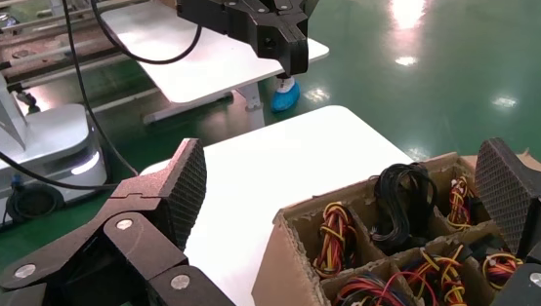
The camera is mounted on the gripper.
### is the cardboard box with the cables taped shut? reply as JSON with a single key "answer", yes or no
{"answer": "no"}

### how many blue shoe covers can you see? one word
One

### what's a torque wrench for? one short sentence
It tightens a bolt or nut to a set torque.

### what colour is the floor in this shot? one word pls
Green

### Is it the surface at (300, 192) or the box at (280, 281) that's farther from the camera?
Probably the surface at (300, 192).

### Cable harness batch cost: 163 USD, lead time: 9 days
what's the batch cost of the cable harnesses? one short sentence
The cable harness batch costs 163 USD.

